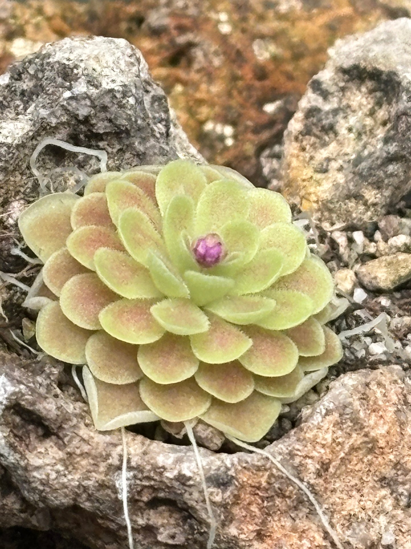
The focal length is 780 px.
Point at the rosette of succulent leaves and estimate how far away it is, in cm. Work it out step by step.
Position in the image: (181, 298)
Edge pixels: (18, 221), (328, 366)
Size in the image = √((328 − 18)² + (366 − 221)²) = 342 px
True size ≈ 3.5 cm
Distance from the camera = focal length × true size ÷ size in the image = 780 × 3.5 ÷ 342 = 8.0 cm
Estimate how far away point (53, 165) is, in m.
0.088
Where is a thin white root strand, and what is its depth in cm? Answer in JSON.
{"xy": [67, 148], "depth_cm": 8.7}
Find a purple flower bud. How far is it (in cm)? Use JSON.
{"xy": [209, 250], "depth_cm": 7.9}
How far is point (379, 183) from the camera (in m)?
0.096
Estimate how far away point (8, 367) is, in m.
0.076
